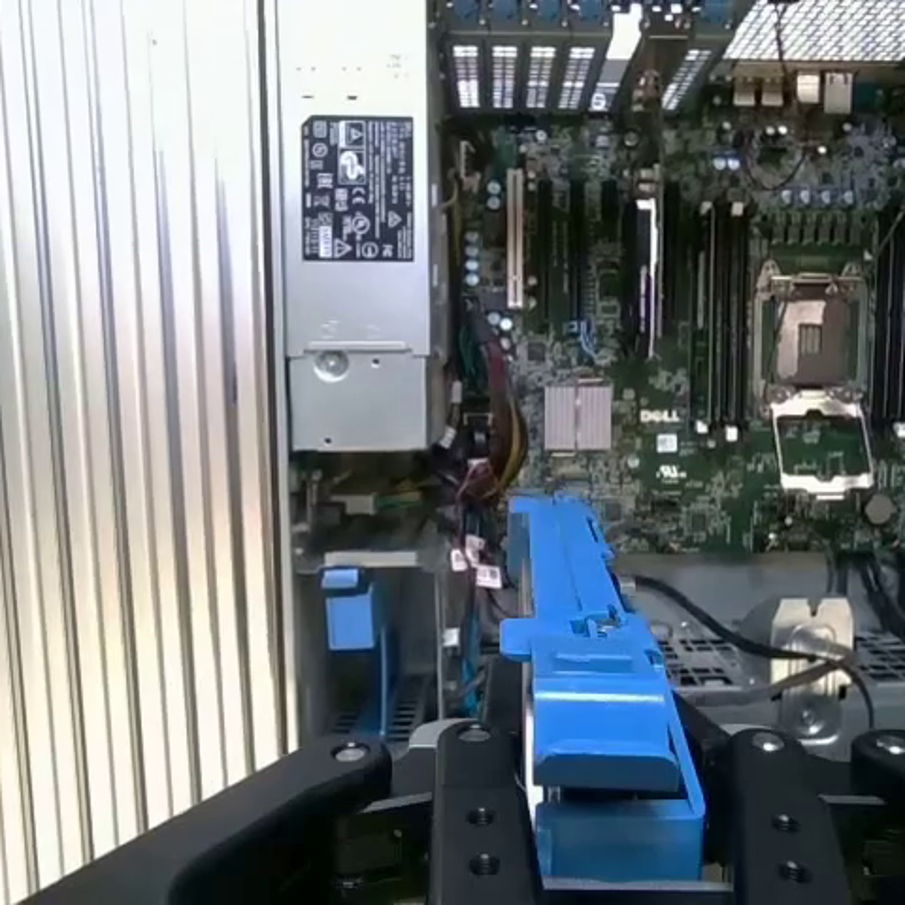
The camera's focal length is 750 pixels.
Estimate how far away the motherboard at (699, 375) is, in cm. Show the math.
Physical size ≈ 28.7 cm
Edge pixels: (699, 117), (699, 551)
Size in the image = 551 - 117 = 434 px
Depth = focal length * physical size / size in the image = 750 * 28.7 / 434 = 49.6 cm
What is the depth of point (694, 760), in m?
0.123
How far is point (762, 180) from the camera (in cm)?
48.5
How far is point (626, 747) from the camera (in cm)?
11.1
